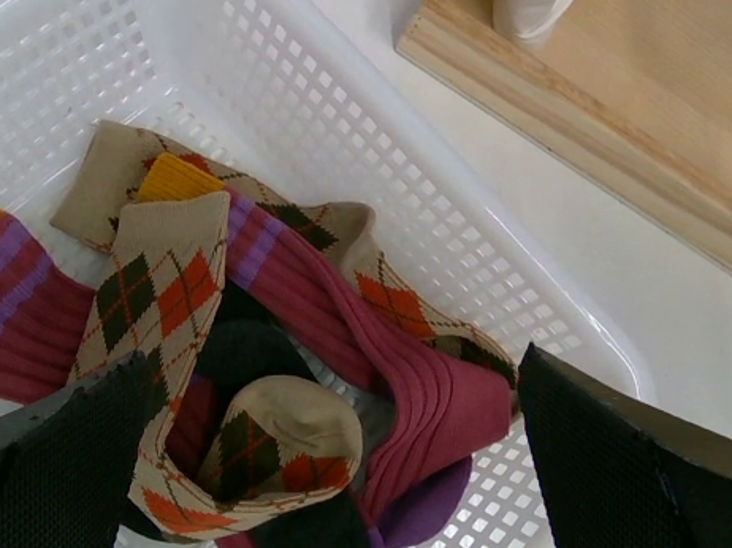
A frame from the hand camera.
1. depth from camera for the point at (606, 119)
Use inches.
Depth: 15 in.
2. How far does the camera sit from the point at (610, 463)? Use inches.
I'd say 4 in.
3. If you measured straight from the point at (610, 463) to the point at (422, 265) with a ruler, what would you get? Use inches.
~10 in
4. distance from camera to the point at (274, 236)? Use inches.
Estimated at 13 in.
